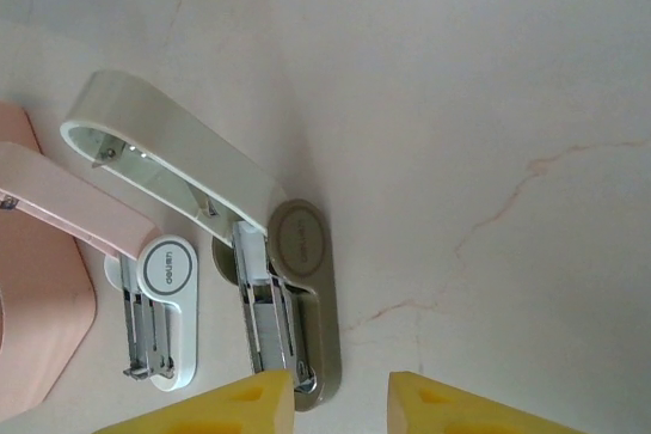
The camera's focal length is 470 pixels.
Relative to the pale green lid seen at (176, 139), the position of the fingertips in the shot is lower.
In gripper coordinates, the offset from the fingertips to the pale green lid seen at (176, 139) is 40 mm left, 40 mm up and 41 mm forward.
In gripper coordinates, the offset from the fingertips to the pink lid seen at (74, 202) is 87 mm left, 10 mm up and 71 mm forward.
